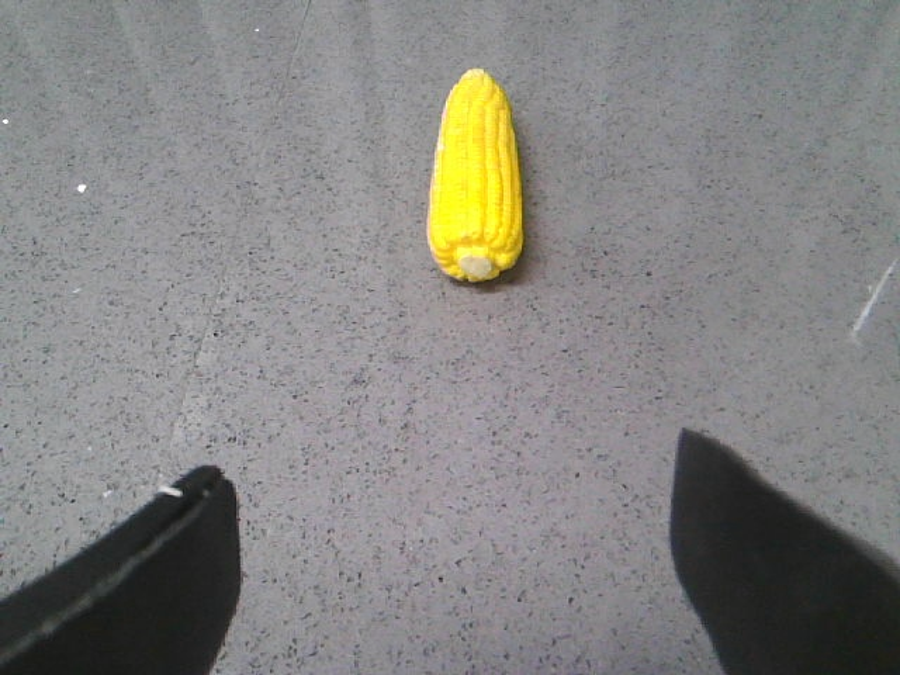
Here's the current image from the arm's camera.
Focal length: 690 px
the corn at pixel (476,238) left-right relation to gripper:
right
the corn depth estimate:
348 mm
